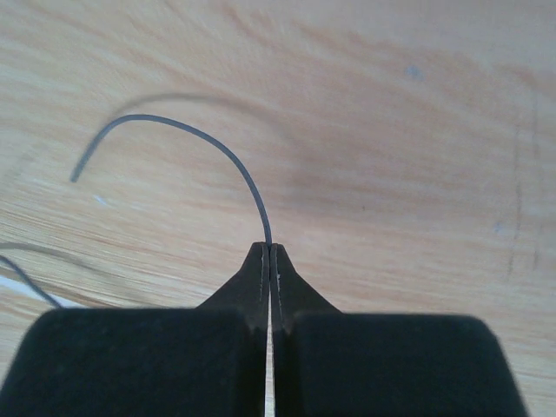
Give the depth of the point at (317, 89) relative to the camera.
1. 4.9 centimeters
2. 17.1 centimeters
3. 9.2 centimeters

2

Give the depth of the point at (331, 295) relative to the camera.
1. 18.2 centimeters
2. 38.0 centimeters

1

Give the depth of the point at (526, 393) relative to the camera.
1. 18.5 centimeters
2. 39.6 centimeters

1

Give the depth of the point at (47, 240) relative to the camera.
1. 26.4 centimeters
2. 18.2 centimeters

2

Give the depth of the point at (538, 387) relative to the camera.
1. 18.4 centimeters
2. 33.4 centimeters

1

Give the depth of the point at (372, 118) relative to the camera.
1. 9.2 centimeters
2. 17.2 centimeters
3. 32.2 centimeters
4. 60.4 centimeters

2

